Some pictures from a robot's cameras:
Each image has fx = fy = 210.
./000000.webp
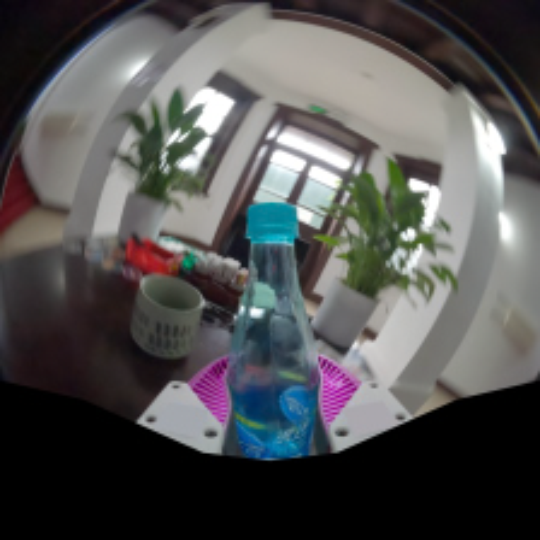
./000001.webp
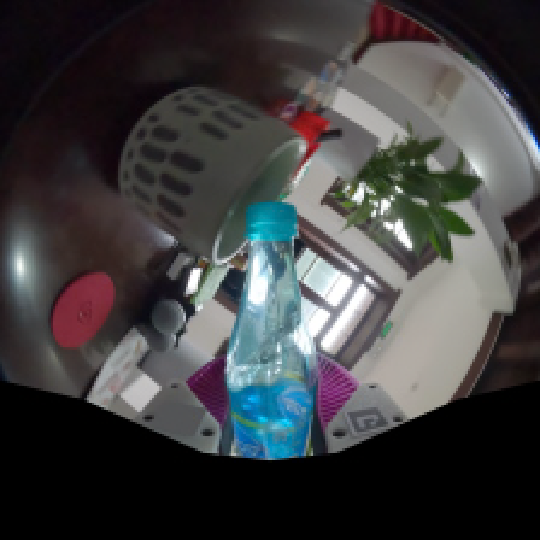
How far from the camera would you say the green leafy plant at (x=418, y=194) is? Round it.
35 cm.
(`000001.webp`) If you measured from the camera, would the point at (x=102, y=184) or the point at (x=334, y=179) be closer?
The point at (x=102, y=184).
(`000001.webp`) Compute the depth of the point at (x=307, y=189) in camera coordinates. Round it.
329 cm.
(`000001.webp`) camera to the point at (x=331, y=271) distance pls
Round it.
367 cm.
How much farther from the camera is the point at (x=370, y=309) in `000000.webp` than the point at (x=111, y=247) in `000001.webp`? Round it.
38 cm.
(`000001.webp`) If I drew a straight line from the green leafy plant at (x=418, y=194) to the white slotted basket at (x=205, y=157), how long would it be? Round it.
46 cm.
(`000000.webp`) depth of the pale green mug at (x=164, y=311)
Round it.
22 cm.
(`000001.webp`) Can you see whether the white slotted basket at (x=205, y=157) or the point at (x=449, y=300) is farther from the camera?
The point at (x=449, y=300).
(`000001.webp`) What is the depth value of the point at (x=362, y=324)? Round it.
360 cm.
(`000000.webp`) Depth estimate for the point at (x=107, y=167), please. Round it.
85 cm.
